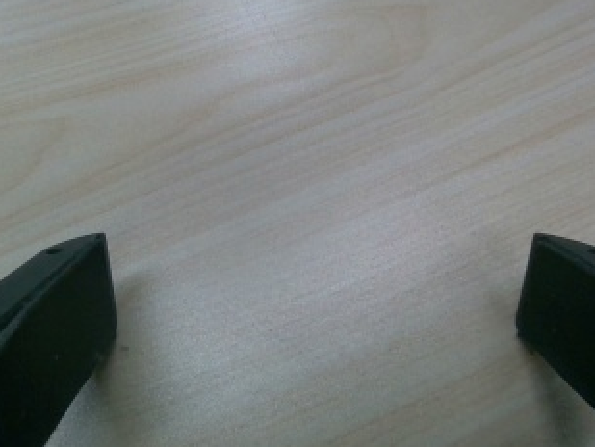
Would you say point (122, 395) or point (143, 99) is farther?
point (143, 99)

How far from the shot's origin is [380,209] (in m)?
0.12

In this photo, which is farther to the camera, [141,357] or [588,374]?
[141,357]

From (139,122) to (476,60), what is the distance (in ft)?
0.37

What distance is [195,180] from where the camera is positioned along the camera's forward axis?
0.12 metres

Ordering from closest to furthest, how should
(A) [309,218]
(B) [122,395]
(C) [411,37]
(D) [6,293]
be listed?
(D) [6,293] → (B) [122,395] → (A) [309,218] → (C) [411,37]

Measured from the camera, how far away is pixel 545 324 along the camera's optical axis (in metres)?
0.08

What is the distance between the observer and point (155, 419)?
0.09 metres

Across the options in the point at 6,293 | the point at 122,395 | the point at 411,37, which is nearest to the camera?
the point at 6,293

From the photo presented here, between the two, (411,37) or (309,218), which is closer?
(309,218)

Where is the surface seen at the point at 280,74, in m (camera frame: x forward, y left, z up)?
(0.137, 0.006, 0.049)

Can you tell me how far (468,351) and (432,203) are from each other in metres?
0.04

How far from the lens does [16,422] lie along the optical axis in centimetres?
5.7

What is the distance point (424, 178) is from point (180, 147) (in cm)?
7.2

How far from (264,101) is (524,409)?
0.355ft

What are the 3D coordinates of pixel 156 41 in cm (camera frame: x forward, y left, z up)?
(14.1, 4.9, 6.3)

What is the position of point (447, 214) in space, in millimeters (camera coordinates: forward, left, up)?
(118, -41, 2)

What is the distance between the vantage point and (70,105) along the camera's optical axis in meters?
0.13

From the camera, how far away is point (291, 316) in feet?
0.34

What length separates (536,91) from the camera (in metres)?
0.14

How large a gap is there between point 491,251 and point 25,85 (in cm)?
15.0

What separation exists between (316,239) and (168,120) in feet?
0.20

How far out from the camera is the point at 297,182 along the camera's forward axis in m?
0.12
